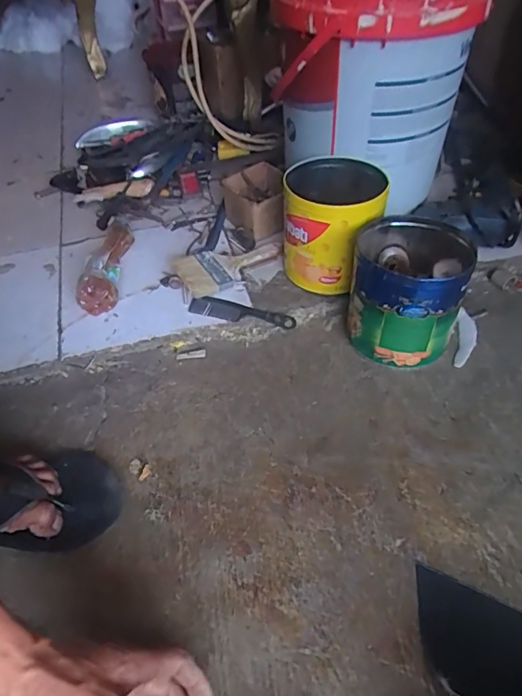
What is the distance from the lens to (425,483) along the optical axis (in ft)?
1.753

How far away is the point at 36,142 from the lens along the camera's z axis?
1.109 metres

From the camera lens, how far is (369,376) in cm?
65.0

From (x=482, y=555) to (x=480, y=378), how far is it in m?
0.240

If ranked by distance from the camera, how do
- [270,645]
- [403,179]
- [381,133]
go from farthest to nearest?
[403,179], [381,133], [270,645]

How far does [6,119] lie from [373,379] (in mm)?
1176

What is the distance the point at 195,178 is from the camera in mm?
929

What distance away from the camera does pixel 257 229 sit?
0.818m

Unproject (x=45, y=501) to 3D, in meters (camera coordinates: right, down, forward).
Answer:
(-0.224, 0.159, 0.490)

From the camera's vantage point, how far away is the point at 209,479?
21.74 inches

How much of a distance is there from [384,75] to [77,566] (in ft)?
2.200

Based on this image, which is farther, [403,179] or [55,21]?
[55,21]

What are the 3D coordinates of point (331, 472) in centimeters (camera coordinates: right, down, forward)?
(8.2, 14.5, 55.1)

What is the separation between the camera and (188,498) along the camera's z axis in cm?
53.8

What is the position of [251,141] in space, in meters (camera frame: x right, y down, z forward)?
(-0.018, -0.408, 0.935)

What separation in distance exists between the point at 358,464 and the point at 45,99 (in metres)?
1.260

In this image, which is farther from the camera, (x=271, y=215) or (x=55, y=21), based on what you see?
(x=55, y=21)

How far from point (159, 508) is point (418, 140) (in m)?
0.629

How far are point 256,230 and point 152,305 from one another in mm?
227

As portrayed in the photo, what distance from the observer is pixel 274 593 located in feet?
1.532

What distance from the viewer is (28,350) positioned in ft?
2.249

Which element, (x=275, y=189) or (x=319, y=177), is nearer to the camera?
(x=319, y=177)

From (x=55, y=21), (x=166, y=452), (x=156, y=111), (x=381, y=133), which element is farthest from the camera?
(x=55, y=21)
